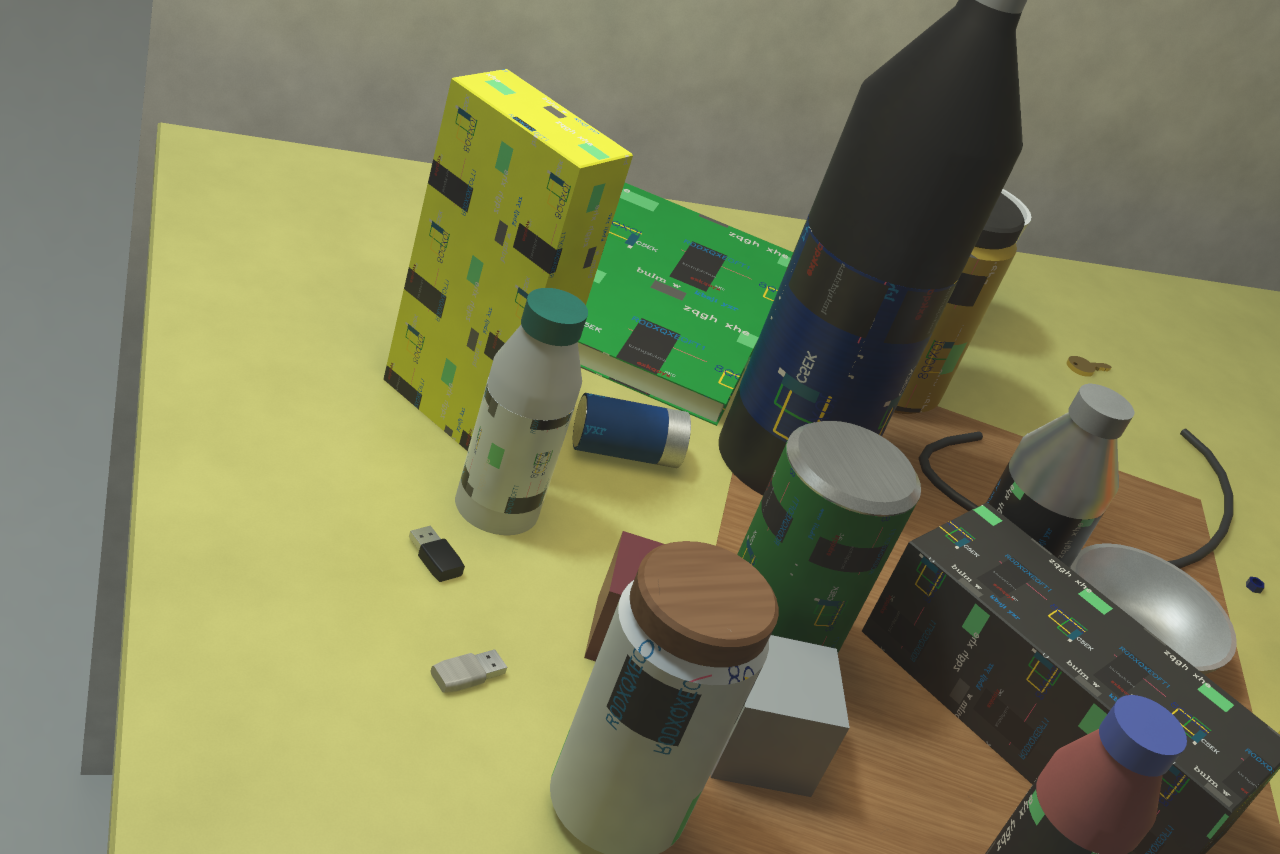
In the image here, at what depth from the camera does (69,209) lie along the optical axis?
2.340 meters

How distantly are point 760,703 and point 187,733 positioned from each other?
0.791 ft

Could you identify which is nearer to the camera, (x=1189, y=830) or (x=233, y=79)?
(x=1189, y=830)

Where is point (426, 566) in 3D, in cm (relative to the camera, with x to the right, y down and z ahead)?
(-10.5, 6.8, 70.4)

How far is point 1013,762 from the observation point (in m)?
0.709

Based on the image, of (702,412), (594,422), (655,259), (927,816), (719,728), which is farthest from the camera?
(655,259)

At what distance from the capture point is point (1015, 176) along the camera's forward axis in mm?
1295

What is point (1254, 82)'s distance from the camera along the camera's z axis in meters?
1.288

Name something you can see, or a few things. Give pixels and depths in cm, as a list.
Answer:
- plug [467, 670]: 65.0 cm
- book [678, 304]: 94.3 cm

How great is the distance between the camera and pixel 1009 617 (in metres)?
0.695

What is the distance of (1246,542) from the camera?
94.6 cm

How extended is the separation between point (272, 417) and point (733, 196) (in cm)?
58.7

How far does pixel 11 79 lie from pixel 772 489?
238.2 centimetres

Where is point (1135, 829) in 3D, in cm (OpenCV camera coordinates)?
(19.5, 15.9, 56.6)

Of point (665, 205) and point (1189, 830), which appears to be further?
point (665, 205)

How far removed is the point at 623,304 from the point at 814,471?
1.010 ft

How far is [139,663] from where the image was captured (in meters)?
0.609

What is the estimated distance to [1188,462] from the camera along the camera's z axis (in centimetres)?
100.8
